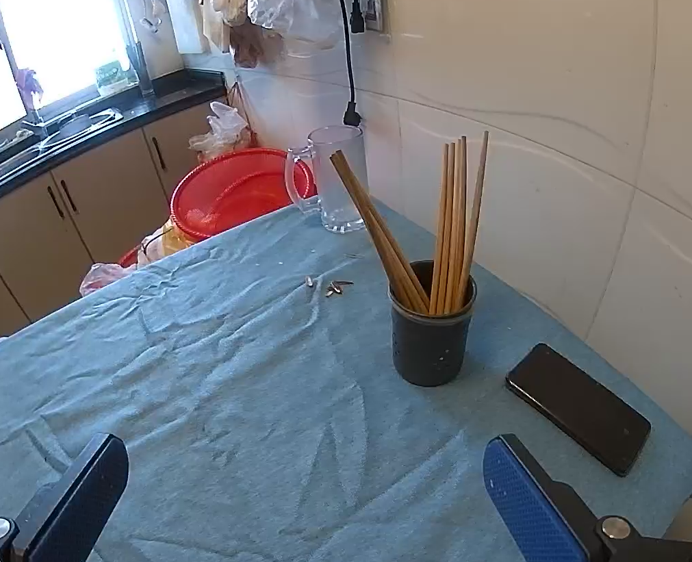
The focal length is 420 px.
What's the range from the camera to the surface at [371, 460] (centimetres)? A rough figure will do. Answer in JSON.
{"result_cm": 35}
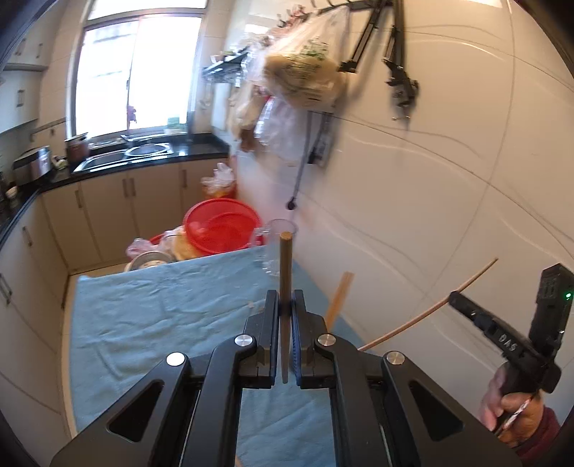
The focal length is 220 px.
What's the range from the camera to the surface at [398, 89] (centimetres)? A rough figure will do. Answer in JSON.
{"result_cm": 37}
